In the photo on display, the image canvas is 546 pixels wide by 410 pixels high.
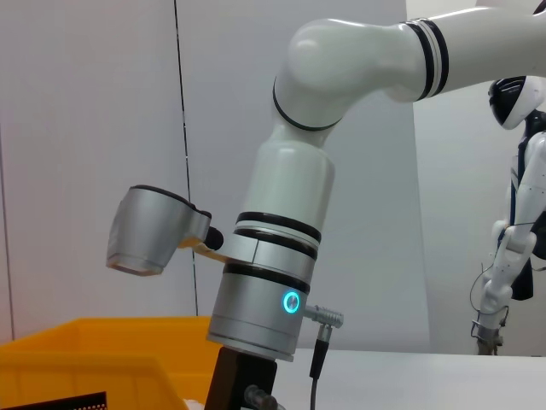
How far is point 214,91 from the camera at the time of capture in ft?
3.050

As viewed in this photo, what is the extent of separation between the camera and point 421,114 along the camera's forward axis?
2.382 metres

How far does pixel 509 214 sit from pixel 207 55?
1371mm

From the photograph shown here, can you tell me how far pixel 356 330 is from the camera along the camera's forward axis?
2.815ft

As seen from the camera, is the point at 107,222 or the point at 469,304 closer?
the point at 107,222

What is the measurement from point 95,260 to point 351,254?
1.323ft

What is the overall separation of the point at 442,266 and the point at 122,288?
6.218ft

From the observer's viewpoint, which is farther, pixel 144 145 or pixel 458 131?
pixel 458 131

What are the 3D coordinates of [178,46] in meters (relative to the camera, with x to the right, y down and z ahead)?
(-0.161, -0.293, 0.952)

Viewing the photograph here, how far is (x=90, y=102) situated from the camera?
72.7cm

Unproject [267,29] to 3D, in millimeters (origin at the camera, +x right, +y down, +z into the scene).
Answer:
(0, -306, 900)

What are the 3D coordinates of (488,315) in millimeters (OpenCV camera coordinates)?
(778, 382, 1847)

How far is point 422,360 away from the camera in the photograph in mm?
746

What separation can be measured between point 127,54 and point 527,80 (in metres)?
1.610

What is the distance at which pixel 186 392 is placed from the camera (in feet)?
1.831

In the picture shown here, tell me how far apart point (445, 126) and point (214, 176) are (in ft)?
5.588

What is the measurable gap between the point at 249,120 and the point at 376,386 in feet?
1.594

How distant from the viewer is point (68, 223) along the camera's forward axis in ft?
2.188

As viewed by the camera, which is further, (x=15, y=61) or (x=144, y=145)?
(x=144, y=145)

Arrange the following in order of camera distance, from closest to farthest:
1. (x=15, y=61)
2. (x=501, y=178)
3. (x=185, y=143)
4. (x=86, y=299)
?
(x=15, y=61)
(x=86, y=299)
(x=185, y=143)
(x=501, y=178)

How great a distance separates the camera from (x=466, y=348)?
2.330m

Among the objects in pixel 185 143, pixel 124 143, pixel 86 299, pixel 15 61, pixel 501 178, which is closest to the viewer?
pixel 15 61

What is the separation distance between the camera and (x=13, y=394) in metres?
0.489
